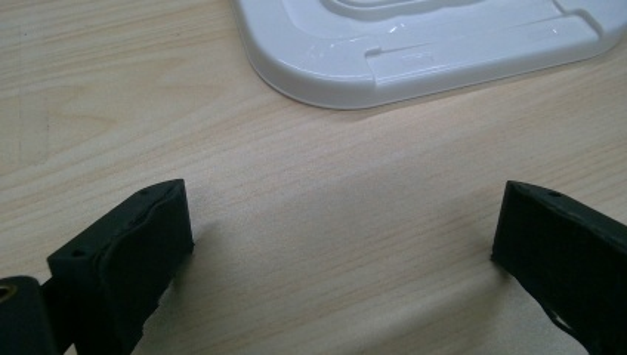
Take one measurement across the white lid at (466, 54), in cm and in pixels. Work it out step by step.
Physical span ≈ 14.4 cm
Edge pixels: (246, 54), (599, 54)
Span in pixels = 599 − 246 = 353 px
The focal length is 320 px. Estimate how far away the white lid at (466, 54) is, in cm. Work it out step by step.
Depth = focal length × physical span / span in pixels = 320 × 14.4 / 353 = 13.1 cm
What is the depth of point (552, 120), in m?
0.12
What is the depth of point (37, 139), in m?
0.12
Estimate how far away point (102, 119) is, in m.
0.12
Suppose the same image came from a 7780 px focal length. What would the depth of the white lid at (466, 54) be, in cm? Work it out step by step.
Depth = focal length × physical span / span in pixels = 7780 × 14.4 / 353 = 317.4 cm
